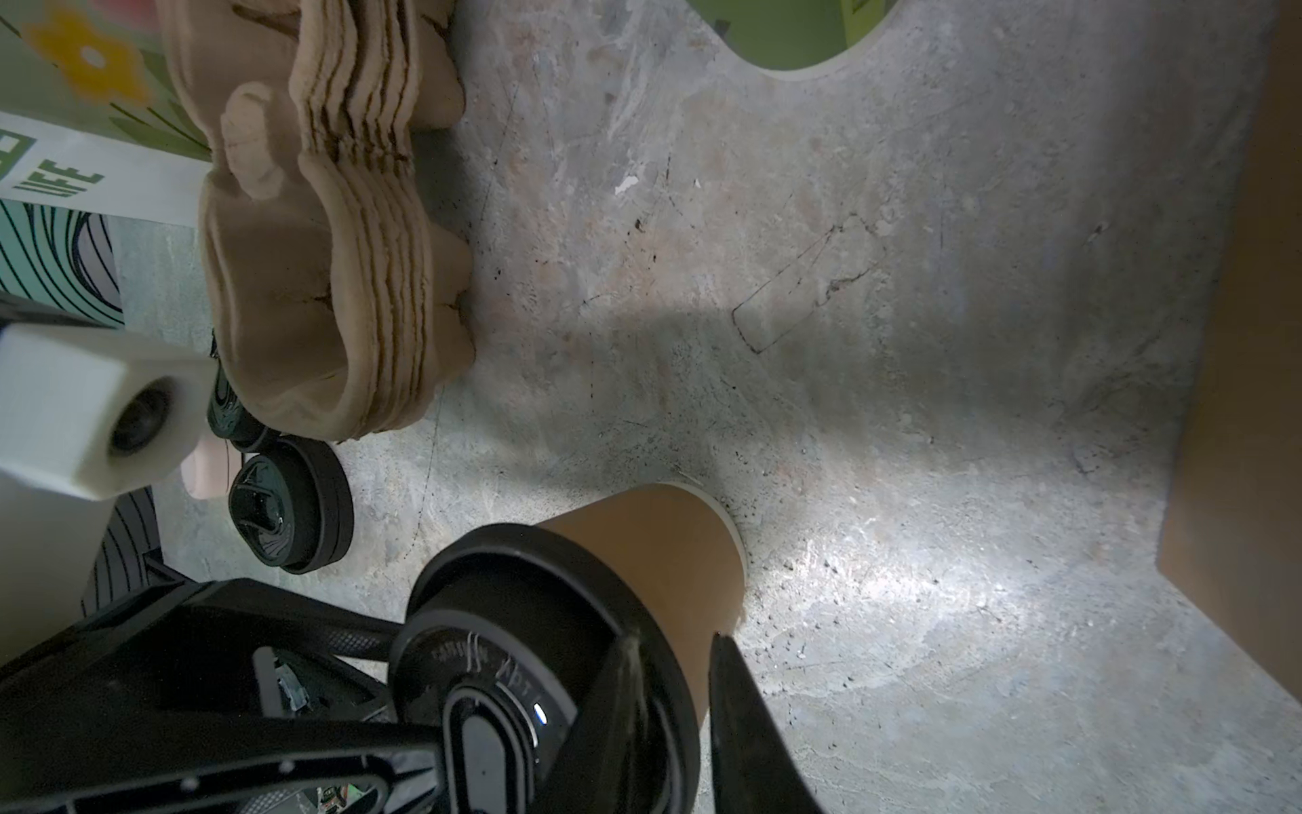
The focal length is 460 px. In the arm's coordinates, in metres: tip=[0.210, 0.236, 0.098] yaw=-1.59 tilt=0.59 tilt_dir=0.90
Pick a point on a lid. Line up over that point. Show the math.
Lid: pixel (522, 633)
Going straight down, the gripper lands at: (778, 511)
Offset right in the picture ≈ -0.027 m
Offset up in the picture ≈ 0.004 m
Picture right, in the arm's axes = (cos(yaw), sin(yaw)) = (cos(-1.59), sin(-1.59)) = (-0.019, -1.000)
Picture up, in the arm's axes = (-sin(yaw), cos(yaw)) = (1.000, -0.019)
Move = offset right × picture right + offset up × picture up = -0.027 × (-0.019, -1.000) + 0.004 × (1.000, -0.019) = (0.005, 0.027) m
New position = tip + move = (0.210, 0.236) + (0.005, 0.027) = (0.215, 0.263) m
Distance to move = √(0.005² + 0.027²) = 0.027 m
Lined up to begin with (within 0.02 m)? 0.027 ≥ 0.02, so no
